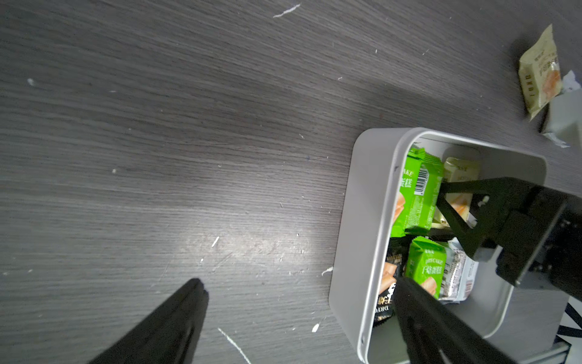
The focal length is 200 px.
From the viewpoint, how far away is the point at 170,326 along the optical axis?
7.9 cm

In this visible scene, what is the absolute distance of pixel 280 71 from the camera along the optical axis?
15.5cm

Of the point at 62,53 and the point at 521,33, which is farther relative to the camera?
the point at 521,33

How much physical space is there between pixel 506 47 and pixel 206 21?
32.3 centimetres

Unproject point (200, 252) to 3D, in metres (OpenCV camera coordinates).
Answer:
(-0.072, 0.055, 0.159)

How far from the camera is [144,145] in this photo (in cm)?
13.5

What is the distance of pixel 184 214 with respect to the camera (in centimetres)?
15.0

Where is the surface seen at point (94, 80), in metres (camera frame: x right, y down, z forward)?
(-0.119, -0.054, 0.121)

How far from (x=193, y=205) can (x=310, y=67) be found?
0.135 m

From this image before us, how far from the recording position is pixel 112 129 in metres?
0.128

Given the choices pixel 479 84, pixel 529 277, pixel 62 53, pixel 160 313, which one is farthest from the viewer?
pixel 479 84

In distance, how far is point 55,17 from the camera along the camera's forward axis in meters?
0.112

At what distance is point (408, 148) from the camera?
5.26 inches

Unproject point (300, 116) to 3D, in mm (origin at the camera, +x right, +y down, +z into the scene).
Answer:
(6, -47, 167)

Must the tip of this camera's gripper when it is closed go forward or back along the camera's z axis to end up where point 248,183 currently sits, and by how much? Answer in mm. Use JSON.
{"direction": "forward", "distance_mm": 67}

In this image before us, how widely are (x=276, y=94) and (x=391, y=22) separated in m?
0.122

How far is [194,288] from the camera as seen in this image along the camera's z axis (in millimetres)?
94

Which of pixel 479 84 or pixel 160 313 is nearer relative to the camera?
pixel 160 313

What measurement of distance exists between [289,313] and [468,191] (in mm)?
193

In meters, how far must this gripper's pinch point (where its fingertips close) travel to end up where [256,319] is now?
0.120

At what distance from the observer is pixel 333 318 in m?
0.215

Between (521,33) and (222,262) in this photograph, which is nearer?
(222,262)

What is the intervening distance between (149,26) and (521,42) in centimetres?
38.3

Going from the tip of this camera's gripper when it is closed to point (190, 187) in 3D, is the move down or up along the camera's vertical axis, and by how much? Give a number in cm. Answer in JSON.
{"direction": "up", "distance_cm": 4.4}

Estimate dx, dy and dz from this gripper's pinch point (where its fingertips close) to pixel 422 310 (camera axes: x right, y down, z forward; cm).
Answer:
(4.3, -0.8, -2.7)

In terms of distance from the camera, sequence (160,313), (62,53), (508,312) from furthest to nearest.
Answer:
(508,312) > (62,53) > (160,313)

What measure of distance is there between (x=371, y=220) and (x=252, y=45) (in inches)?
5.85
